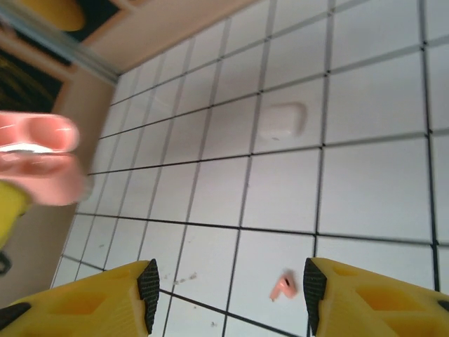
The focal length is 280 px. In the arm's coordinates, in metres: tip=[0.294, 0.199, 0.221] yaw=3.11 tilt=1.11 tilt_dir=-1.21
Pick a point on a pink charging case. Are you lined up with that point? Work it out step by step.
Pink charging case: pixel (35, 140)
Spot straight below the gripper: (380, 303)
Offset right in the picture ≈ -0.104 m
Offset up in the picture ≈ 0.078 m
Picture right, in the arm's axes = (cos(yaw), sin(yaw)) = (cos(3.11), sin(3.11)) = (-1.000, 0.032)
Picture up, in the arm's axes = (-sin(yaw), cos(yaw)) = (-0.032, -1.000)
Move = offset right * picture right + offset up * picture up = -0.104 * (-1.000, 0.032) + 0.078 * (-0.032, -1.000) = (0.102, -0.081) m
New position = tip + move = (0.294, 0.199) + (0.102, -0.081) = (0.396, 0.118) m
Distance to move = sqrt(0.102^2 + (-0.081)^2) = 0.130 m
Lined up (within 0.02 m)? 0.130 >= 0.02, so no
